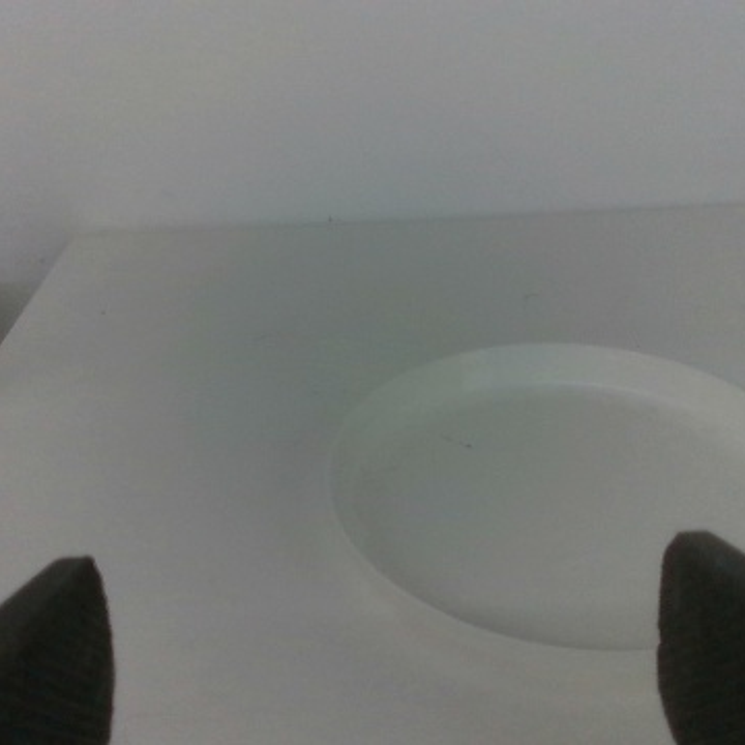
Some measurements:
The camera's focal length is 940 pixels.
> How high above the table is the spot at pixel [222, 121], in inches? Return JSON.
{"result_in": 3.0}
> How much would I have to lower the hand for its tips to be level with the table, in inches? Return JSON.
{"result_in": 5.8}
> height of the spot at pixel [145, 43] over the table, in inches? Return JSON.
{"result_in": 5.0}
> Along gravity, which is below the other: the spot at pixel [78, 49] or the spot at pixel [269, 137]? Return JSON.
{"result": "spot at pixel [269, 137]"}
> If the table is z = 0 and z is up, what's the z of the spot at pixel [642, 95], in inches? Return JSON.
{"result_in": 3.2}
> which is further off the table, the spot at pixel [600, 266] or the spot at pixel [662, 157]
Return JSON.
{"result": "spot at pixel [662, 157]"}
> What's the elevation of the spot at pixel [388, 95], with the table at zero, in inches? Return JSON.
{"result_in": 3.5}
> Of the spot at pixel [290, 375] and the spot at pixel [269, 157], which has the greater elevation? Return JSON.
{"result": "spot at pixel [269, 157]"}
